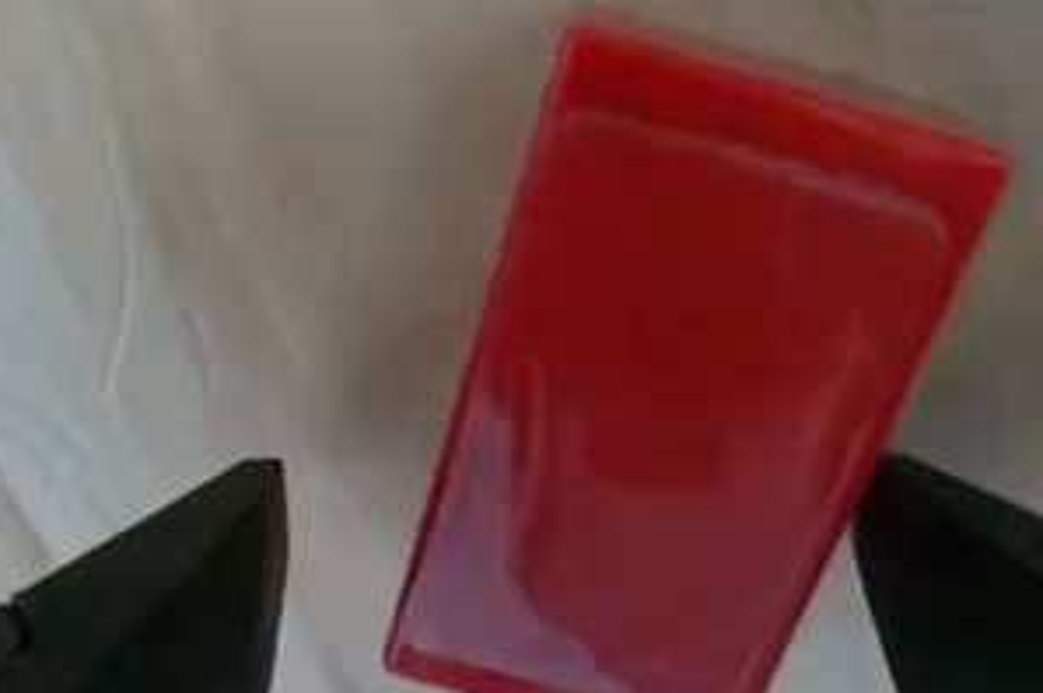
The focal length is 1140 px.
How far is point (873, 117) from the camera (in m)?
0.083
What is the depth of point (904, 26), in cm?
9.5
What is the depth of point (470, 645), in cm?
10.1
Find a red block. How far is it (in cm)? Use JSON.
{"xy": [701, 383], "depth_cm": 9.0}
